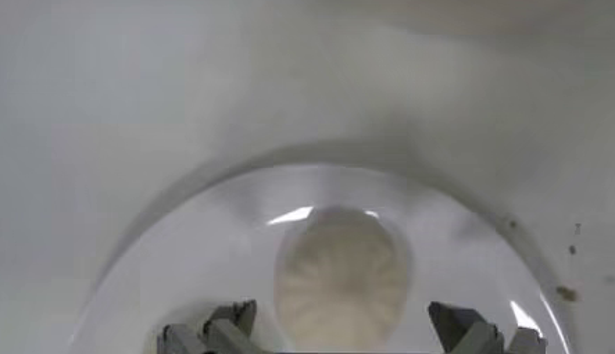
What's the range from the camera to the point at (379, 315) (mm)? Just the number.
286
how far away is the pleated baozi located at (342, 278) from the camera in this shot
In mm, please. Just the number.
286
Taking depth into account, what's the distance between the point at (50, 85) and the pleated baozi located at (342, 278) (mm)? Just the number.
238
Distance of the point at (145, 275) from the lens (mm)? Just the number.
274
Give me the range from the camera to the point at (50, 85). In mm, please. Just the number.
320
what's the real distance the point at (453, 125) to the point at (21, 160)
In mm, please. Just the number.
295
